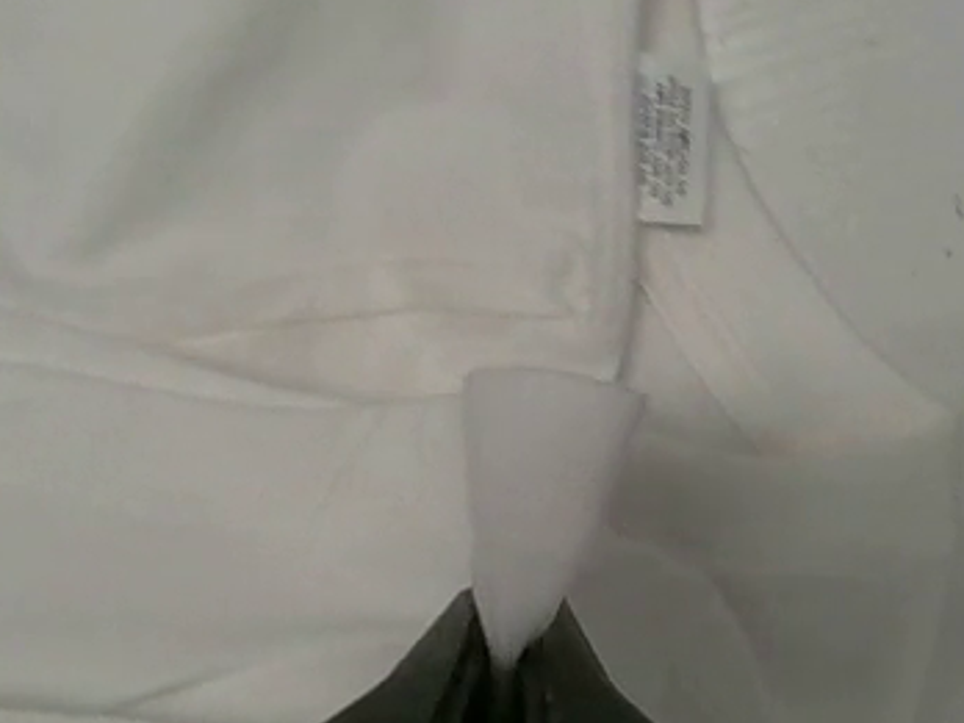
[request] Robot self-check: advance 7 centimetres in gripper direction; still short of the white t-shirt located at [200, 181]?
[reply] yes
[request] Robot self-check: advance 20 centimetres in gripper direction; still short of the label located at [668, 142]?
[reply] no
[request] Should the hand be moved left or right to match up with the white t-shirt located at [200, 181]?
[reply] left
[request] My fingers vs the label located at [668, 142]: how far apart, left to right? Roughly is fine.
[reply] right 3 centimetres
